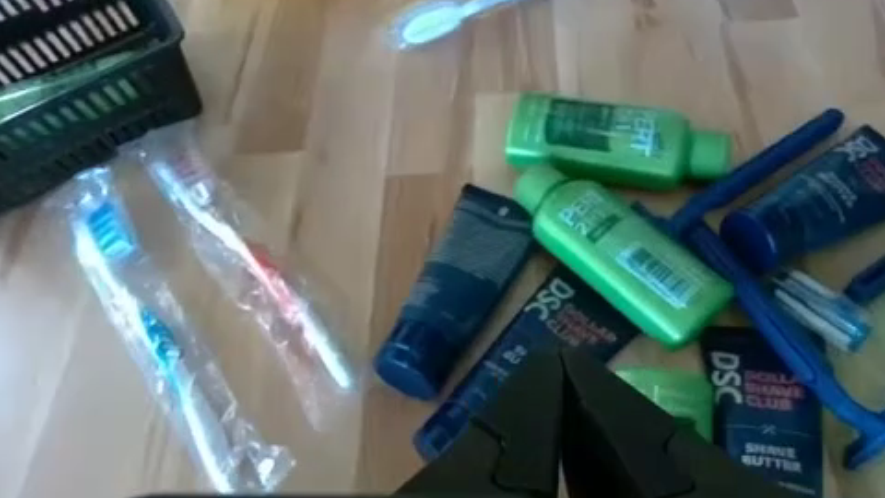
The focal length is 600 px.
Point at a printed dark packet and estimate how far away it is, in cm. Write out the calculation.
Pixel: (766, 406)
Edge pixels: (713, 421), (819, 405)
Size in the image = √((819 − 713)² + (421 − 405)²) = 107 px
Actual size ≈ 3.8 cm
Depth = focal length × actual size / size in the image = 600 × 3.8 / 107 = 21.3 cm
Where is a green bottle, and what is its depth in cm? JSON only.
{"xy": [668, 292], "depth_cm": 22.1}
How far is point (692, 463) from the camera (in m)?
0.06
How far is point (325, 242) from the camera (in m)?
0.28
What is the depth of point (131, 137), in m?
0.30
